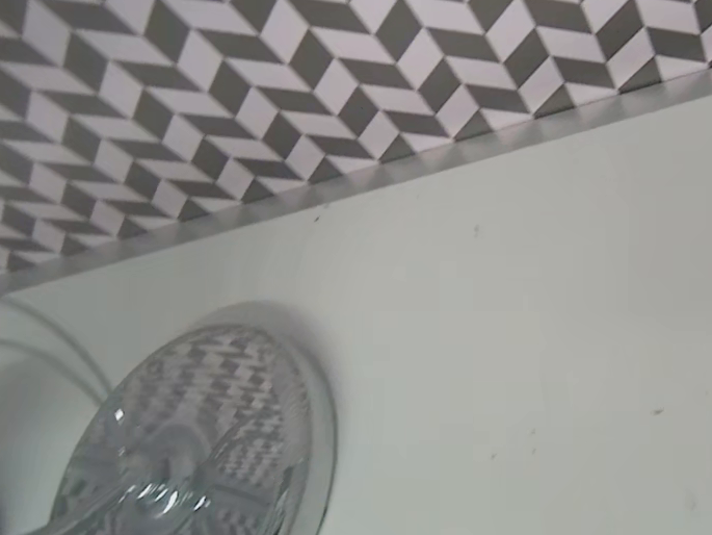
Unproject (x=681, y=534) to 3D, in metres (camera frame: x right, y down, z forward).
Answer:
(0.120, 0.092, 0.246)

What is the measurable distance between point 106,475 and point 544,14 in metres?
0.28

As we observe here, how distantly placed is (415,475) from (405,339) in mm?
61

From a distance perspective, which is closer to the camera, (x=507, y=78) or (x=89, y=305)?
(x=507, y=78)

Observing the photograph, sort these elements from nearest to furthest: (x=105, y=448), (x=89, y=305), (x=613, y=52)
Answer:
(x=613, y=52) → (x=105, y=448) → (x=89, y=305)

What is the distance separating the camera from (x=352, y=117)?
0.39 m

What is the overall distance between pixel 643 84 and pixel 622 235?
86 mm

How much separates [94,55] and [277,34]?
95 mm

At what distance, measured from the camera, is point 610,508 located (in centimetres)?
26.3

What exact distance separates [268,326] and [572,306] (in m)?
0.17

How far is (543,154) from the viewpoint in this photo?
13.73 inches

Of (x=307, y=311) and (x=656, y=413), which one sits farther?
(x=307, y=311)

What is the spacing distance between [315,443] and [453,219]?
0.12 meters

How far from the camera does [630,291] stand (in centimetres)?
29.4

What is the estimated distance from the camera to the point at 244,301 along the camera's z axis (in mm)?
418

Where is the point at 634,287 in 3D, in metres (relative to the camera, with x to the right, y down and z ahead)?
(0.124, 0.009, 0.294)

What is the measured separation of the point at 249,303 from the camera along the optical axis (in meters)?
0.41

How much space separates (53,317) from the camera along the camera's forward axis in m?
0.50

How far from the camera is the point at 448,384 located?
0.32 meters

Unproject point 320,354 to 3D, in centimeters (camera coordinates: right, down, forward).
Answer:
(-1.3, 4.0, 37.2)

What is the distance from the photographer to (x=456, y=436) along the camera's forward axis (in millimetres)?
310

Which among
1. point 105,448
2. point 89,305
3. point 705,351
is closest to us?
point 705,351

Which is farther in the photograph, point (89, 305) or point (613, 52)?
point (89, 305)
